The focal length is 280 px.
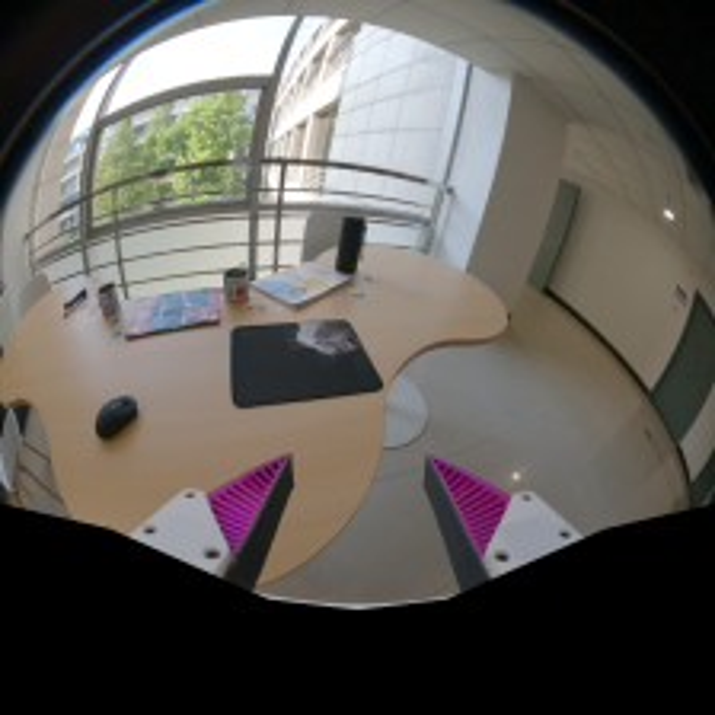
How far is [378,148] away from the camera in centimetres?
179.5

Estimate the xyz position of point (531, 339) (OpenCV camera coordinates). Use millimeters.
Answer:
(1820, -175, 2524)

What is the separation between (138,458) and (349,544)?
905 mm

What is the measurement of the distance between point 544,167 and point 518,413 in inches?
84.05

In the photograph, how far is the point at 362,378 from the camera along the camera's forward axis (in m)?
0.57

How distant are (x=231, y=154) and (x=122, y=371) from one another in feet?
5.80

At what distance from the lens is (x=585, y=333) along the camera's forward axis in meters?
3.16

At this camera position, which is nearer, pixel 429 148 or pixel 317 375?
pixel 317 375

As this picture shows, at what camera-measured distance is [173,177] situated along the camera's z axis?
1.29m

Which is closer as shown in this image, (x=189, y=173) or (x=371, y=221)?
(x=189, y=173)

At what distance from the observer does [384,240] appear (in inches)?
91.11

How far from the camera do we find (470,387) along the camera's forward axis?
1777 millimetres

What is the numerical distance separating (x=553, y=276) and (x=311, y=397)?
516.7 centimetres

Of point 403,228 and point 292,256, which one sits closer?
point 292,256

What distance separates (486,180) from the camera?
64.27 inches

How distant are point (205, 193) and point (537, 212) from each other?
275.4 centimetres

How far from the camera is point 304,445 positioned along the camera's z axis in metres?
0.43

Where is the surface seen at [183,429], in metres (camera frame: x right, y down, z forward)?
(-0.296, 0.123, 0.395)

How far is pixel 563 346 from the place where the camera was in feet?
8.52

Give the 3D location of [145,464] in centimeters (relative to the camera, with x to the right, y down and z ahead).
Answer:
(-34.3, 17.4, 32.2)

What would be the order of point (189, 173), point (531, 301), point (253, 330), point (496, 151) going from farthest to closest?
point (531, 301)
point (496, 151)
point (189, 173)
point (253, 330)

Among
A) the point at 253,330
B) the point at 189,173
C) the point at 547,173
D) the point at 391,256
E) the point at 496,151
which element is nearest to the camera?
the point at 253,330

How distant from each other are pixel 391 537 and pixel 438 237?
90.96 inches
